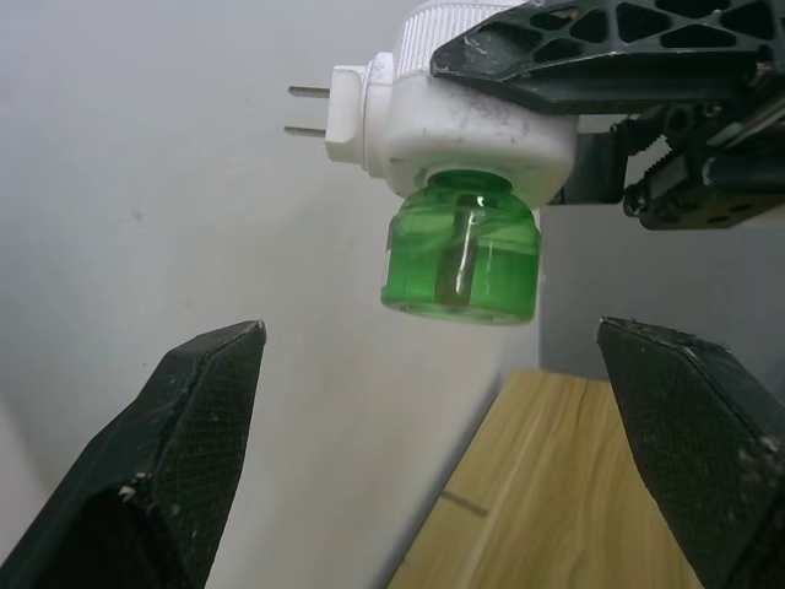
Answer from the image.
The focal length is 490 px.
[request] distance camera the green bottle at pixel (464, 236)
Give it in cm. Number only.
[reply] 11.5
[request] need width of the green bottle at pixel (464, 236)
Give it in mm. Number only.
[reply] 39
